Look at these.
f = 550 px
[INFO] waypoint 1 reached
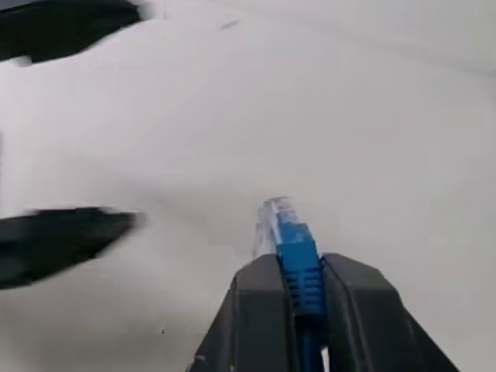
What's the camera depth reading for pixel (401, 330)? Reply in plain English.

From the viewpoint of this photo, pixel (401, 330) is 70 millimeters away.

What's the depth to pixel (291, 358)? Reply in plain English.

The picture puts pixel (291, 358) at a depth of 67 millimeters.

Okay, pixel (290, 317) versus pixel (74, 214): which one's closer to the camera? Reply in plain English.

Of pixel (290, 317) and pixel (74, 214), the lower depth value goes to pixel (290, 317).

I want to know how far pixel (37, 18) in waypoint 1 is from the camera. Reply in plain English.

The camera depth at pixel (37, 18) in waypoint 1 is 189 millimeters.

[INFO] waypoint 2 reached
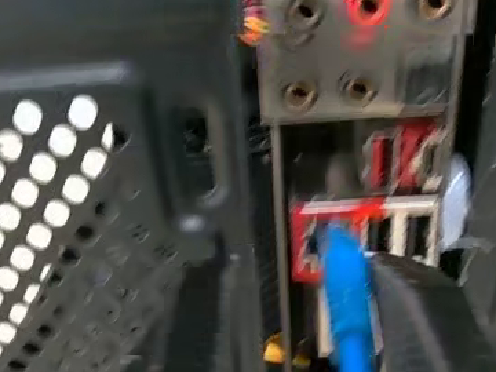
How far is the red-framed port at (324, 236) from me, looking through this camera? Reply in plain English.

The picture puts the red-framed port at (324, 236) at a depth of 119 millimeters.

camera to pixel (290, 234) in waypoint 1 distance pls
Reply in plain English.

Pixel (290, 234) in waypoint 1 is at a depth of 98 millimeters.

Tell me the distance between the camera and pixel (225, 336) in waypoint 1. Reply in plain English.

From the look of it, pixel (225, 336) in waypoint 1 is 70 millimeters from the camera.

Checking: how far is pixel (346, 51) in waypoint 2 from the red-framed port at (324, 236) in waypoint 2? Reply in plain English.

As the crow flies, pixel (346, 51) in waypoint 2 to the red-framed port at (324, 236) in waypoint 2 is 39 millimeters.

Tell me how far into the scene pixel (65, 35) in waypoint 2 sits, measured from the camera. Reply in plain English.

Pixel (65, 35) in waypoint 2 appears at a camera distance of 97 millimeters.

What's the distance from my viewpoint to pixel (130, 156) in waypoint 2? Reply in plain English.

The camera depth at pixel (130, 156) in waypoint 2 is 109 millimeters.

